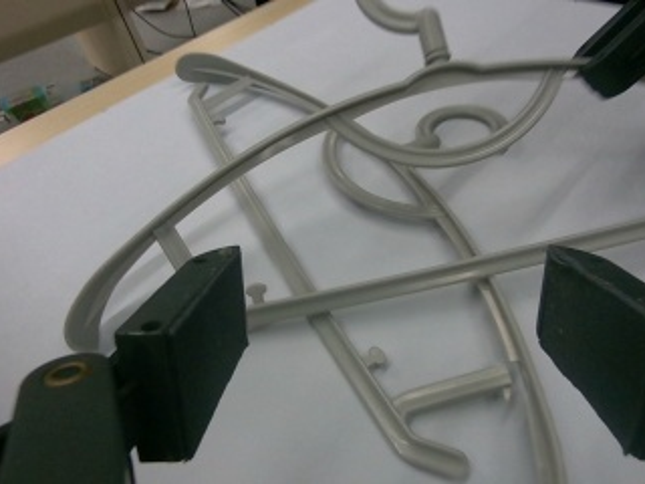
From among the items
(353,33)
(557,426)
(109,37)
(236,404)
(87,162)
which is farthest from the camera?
(109,37)

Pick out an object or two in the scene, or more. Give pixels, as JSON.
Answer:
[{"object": "straight hanger bar", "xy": [494, 265]}]

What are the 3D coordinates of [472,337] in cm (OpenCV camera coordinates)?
(7.3, 4.6, 20.6)

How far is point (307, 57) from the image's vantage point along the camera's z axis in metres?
0.413

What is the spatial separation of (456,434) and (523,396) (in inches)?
1.37

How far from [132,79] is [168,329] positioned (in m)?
0.466

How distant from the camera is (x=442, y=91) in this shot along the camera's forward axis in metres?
0.347

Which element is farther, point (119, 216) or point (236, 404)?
point (119, 216)

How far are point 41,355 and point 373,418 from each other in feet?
0.574

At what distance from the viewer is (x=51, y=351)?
0.238 meters

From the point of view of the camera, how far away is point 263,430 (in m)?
0.193

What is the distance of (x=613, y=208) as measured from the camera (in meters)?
0.243

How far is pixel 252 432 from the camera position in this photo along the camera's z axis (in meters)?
0.194

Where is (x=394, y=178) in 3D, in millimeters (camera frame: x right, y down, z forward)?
(48, -42, 288)

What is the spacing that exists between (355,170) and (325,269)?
0.279ft

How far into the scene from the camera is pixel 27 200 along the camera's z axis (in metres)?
0.327

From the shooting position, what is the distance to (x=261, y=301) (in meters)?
0.237

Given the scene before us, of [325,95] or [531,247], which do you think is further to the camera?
[325,95]
